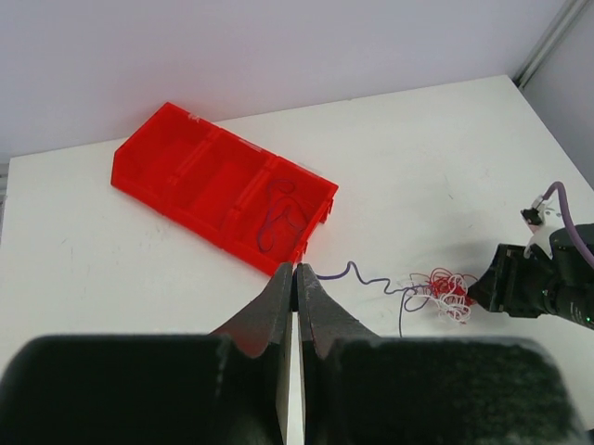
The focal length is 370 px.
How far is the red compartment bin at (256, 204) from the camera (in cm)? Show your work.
Actual span ~ 17.8 cm
Opposite edges: (195, 231), (245, 141)
Apparent span = sqrt((245 - 195)**2 + (231 - 141)**2) = 103 px
Distance = focal length * actual span / apparent span = 370 * 17.8 / 103 = 63.9 cm
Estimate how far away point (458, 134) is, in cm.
76.9
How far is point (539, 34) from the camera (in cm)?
78.1
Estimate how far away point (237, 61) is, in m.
0.644
